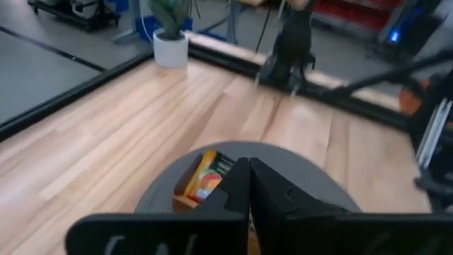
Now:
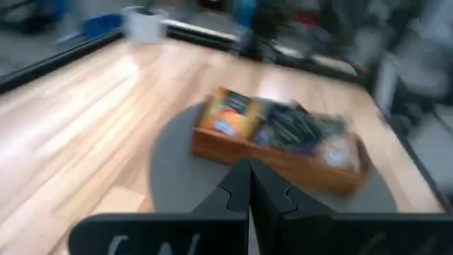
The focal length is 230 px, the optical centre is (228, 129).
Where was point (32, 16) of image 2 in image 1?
[97, 14]
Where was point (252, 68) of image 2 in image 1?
[272, 100]
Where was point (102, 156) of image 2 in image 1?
[88, 208]
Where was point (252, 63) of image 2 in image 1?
[273, 94]
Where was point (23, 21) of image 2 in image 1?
[89, 18]
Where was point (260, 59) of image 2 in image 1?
[283, 89]
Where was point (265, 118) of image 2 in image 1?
hidden
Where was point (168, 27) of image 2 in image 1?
[195, 48]
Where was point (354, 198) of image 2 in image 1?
out of view
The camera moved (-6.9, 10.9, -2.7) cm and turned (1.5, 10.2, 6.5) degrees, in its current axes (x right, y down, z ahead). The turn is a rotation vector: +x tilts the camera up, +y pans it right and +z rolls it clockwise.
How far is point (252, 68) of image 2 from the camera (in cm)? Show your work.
Match in image 1: (272, 100)
Lens distortion: small
Corrected for the turn = (272, 100) rotated by (-1.5, -10.2, -6.5) degrees = (227, 104)
Disparity in y = 104 - 68 = 36 px
Pixels from centre = 104 - 129 = -25 px
Depth = (focal length × move down - pixels from centre × move ahead) / disparity = (230 × 10.9 - (-25) × (-2.7)) / 36 = (2507 - 67.5) / 36 = 2439.5 / 36 = 67.8 cm
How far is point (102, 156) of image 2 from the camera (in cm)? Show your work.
Match in image 1: (88, 208)
Lens distortion: small
Corrected for the turn = (88, 208) rotated by (-1.5, -10.2, -6.5) degrees = (35, 246)
Disparity in y = 246 - 156 = 90 px
Pixels from centre = 246 - 129 = 117 px
Depth = (focal length × move down - pixels from centre × move ahead) / disparity = (230 × 10.9 - 117 × (-2.7)) / 90 = (2507 - (-315.9)) / 90 = 2822.9 / 90 = 31.4 cm
